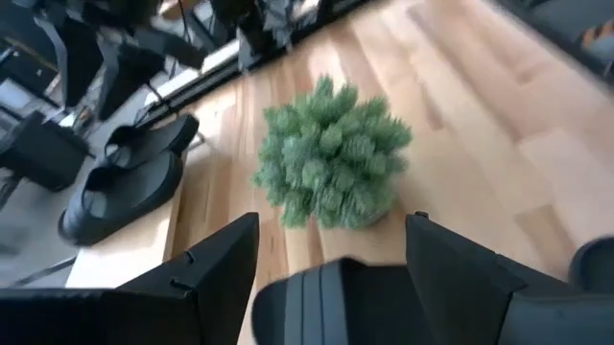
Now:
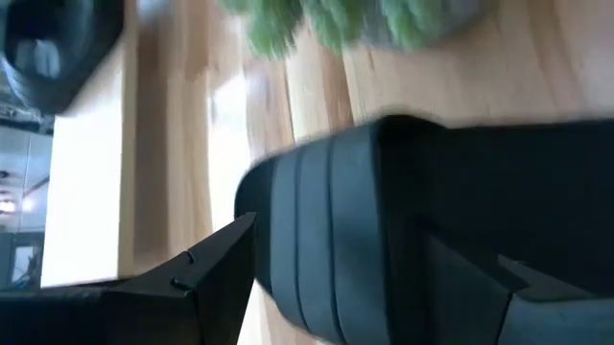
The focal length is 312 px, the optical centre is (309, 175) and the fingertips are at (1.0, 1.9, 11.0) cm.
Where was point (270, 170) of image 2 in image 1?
[287, 284]
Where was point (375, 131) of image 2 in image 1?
[341, 262]
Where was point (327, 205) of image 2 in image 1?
[320, 308]
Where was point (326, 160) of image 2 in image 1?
[319, 279]
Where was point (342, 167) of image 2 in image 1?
[327, 282]
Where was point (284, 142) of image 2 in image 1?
[282, 274]
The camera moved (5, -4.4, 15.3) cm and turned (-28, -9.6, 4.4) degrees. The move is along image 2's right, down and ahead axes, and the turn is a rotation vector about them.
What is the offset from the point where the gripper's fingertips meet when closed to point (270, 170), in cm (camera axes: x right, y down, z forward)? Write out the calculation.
Match in image 1: (287, 284)
Lens distortion: small
Corrected for the turn = (287, 284) rotated by (28, 9.6, -4.4) degrees = (342, 126)
Disparity in x = 342 - 270 = 72 px
Pixels from centre = 342 - 309 = 33 px
Depth = (focal length * move right - pixels from centre * move ahead) / disparity = (312 * 5 - 33 * 15.3) / 72 = (1560 - 504.9) / 72 = 1055.1 / 72 = 14.7 cm
Right of the camera = (x - centre x) * depth / focal length = (270 - 309) * 14.7 / 312 = -1.8 cm
Down from the camera = (y - centre y) * depth / focal length = (170 - 175) * 14.7 / 312 = -0.2 cm
From the fingertips = (right, down, depth) - fingertips = (-1.8, -0.2, 14.7) - (1.0, 1.9, 11.0) = (-2.8, -2.1, 3.7) cm
Between the fingers? no
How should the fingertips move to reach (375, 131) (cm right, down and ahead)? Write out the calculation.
Match in image 1: (341, 262)
Lens distortion: small, but the parallax is too slight for a reliable depth
Depth by eye ~ 10.0 cm
Right of the camera = (x - centre x) * depth / focal length = (375 - 309) * 10.0 / 312 = 2.1 cm
Down from the camera = (y - centre y) * depth / focal length = (131 - 175) * 10.0 / 312 = -1.4 cm
From the fingertips = (right, down, depth) - fingertips = (2.1, -1.4, 10.0) - (1.0, 1.9, 11.0) = (1.1, -3.3, -1.0) cm
Between the fingers? no
